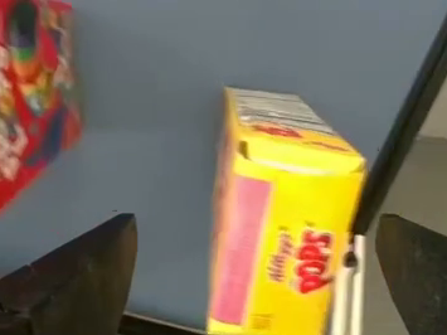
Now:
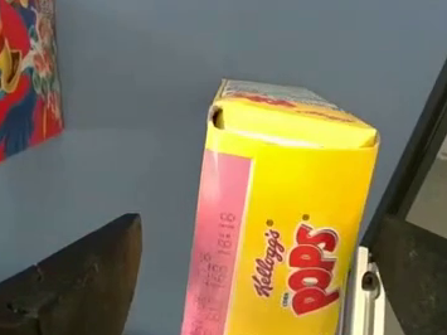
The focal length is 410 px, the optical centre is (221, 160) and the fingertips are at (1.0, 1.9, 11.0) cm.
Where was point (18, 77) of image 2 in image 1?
[52, 93]
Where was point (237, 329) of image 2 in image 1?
[255, 306]
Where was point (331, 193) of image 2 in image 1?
[329, 206]
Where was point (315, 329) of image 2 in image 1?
[314, 304]
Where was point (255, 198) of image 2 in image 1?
[272, 210]
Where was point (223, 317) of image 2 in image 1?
[244, 297]
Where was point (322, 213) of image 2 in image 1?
[322, 221]
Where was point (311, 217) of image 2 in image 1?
[314, 223]
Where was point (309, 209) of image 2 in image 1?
[312, 218]
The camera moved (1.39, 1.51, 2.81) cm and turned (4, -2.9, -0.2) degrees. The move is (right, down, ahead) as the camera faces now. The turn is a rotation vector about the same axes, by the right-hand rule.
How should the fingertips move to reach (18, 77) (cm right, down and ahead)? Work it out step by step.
Same point in image 1: (52, 93)
Lens distortion: small
With the camera's turn undone = (52, 93) rotated by (-4, 2.9, 0.2) degrees = (77, 123)
Shift in x = 77 - 18 = 59 px
Pixels from centre = 77 - 221 = -144 px
Depth = (focal length * move right - pixels from centre * move ahead) / shift = (410 * 1.39 - (-144) * 2.81) / 59 = (569.9 - (-404.64)) / 59 = 974.54 / 59 = 16.5 cm
Right of the camera = (x - centre x) * depth / focal length = (18 - 221) * 16.5 / 410 = -8.2 cm
Down from the camera = (y - centre y) * depth / focal length = (77 - 160) * 16.5 / 410 = -3.3 cm
From the fingertips = (right, down, depth) - fingertips = (-8.2, -3.3, 16.5) - (1.0, 1.9, 11.0) = (-9.2, -5.2, 5.5) cm
Is that point where the fingertips would close? no
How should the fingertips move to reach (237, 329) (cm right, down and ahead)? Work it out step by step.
Same point in image 1: (255, 306)
Lens distortion: small
With the camera's turn undone = (255, 306) rotated by (-4, 2.9, 0.2) degrees = (277, 340)
Shift in x = 277 - 237 = 40 px
Pixels from centre = 277 - 221 = 56 px
Depth = (focal length * move right - pixels from centre * move ahead) / shift = (410 * 1.39 - 56 * 2.81) / 40 = (569.9 - 157.36) / 40 = 412.54 / 40 = 10.3 cm
Right of the camera = (x - centre x) * depth / focal length = (237 - 221) * 10.3 / 410 = 0.4 cm
Down from the camera = (y - centre y) * depth / focal length = (329 - 160) * 10.3 / 410 = 4.2 cm
From the fingertips = (right, down, depth) - fingertips = (0.4, 4.2, 10.3) - (1.0, 1.9, 11.0) = (-0.6, 2.3, -0.7) cm
Is that point where the fingertips would close? no
